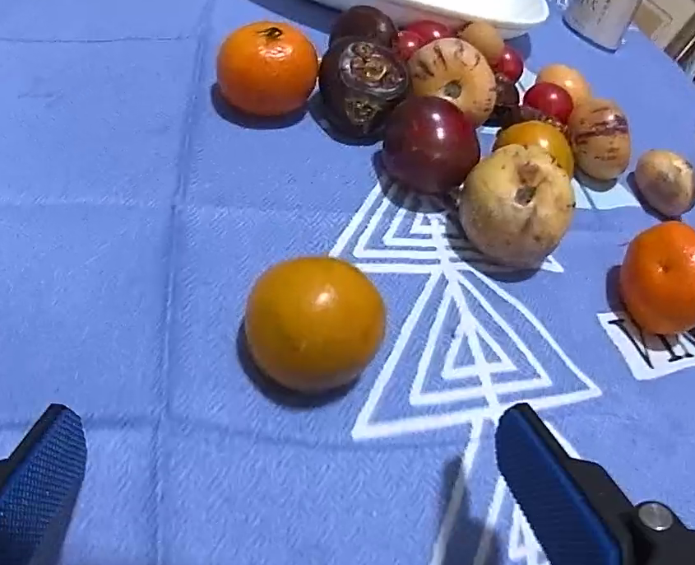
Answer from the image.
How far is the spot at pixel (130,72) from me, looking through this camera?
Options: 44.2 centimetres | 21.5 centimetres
21.5 centimetres
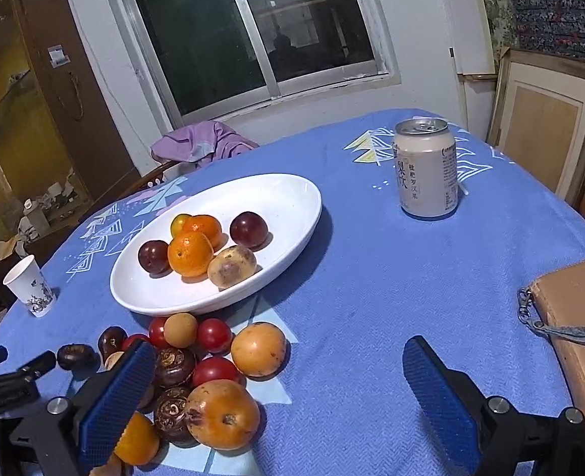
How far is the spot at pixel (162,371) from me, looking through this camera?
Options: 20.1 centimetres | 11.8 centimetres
20.1 centimetres
